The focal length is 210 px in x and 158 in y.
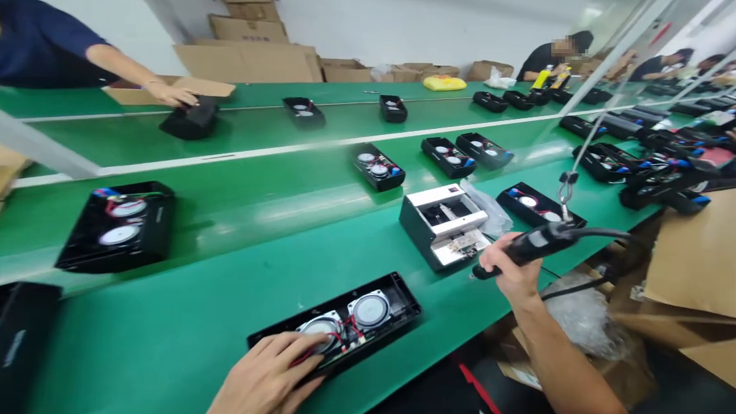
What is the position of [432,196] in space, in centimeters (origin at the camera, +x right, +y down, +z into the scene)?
(12.6, -2.7, 39.7)

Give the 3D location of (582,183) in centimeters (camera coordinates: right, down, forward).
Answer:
(76.5, -10.8, 58.4)

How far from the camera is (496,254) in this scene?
0.849 ft

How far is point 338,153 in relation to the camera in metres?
0.664

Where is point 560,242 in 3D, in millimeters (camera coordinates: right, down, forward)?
(206, 53, 187)

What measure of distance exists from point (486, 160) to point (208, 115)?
992 millimetres

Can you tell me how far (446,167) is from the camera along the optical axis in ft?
2.029

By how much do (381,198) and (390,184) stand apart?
63 millimetres

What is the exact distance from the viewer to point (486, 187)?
647 mm

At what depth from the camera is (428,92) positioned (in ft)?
4.030

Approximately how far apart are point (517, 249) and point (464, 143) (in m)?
0.634

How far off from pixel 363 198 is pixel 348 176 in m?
0.101

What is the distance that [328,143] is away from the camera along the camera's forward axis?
0.708 meters

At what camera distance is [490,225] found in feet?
1.173

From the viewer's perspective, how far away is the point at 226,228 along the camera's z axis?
62.2cm

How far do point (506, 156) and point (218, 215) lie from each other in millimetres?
879

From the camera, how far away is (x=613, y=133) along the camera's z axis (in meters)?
0.824

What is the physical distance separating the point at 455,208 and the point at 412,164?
5.291 ft
